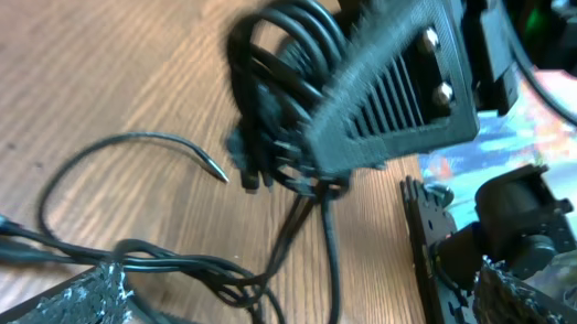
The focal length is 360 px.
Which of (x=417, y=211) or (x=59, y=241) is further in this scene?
(x=417, y=211)

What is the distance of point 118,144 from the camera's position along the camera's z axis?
1.088ft

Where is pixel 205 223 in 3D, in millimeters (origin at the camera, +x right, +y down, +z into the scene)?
(-74, 55, 327)

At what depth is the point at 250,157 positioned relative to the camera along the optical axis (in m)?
0.146

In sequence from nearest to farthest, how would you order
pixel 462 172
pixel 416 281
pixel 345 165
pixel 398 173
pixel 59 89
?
pixel 345 165
pixel 59 89
pixel 416 281
pixel 398 173
pixel 462 172

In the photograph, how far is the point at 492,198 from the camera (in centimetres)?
35.5

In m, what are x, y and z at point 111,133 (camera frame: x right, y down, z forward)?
(-0.161, -0.026, 0.335)

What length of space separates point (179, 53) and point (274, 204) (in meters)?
0.236

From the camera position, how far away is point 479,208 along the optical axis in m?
0.369

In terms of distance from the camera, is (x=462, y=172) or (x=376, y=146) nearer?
(x=376, y=146)

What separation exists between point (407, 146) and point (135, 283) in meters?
0.227

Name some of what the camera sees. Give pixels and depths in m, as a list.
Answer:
- black mounting rail [431,254]: 0.421 m
- small plug [217,169]: 0.370 m

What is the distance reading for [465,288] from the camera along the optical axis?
393 millimetres

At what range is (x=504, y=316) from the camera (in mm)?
80

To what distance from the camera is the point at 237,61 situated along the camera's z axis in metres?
0.120

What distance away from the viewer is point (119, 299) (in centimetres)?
9.5

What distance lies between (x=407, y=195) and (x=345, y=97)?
0.435m

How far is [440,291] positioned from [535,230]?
121 millimetres
